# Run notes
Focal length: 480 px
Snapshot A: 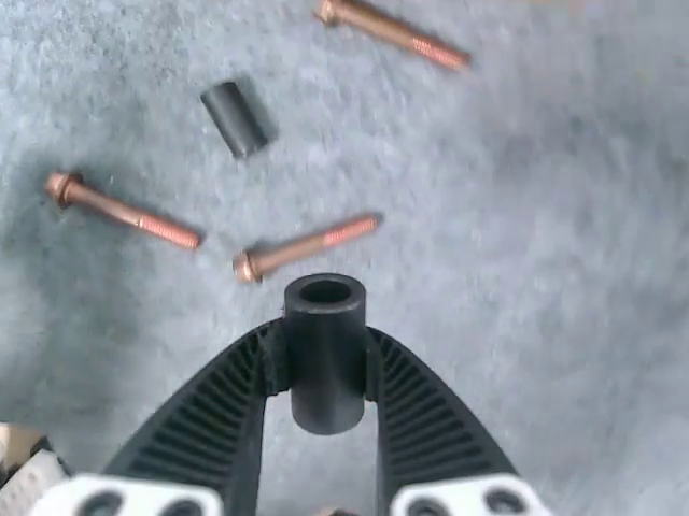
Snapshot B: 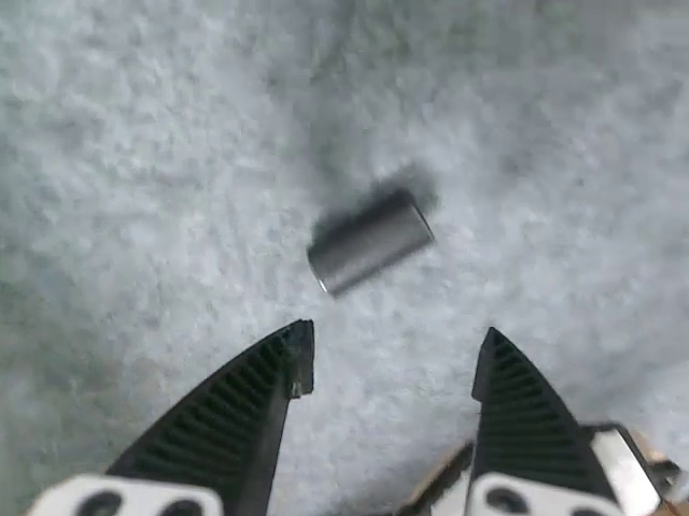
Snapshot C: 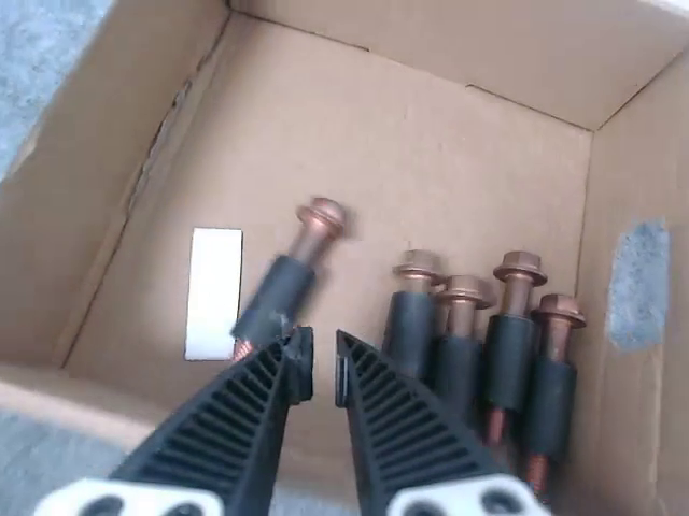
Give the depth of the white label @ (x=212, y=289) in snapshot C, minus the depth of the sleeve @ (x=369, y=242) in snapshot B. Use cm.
5 centimeters

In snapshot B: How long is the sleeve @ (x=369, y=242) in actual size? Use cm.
approximately 3 centimeters

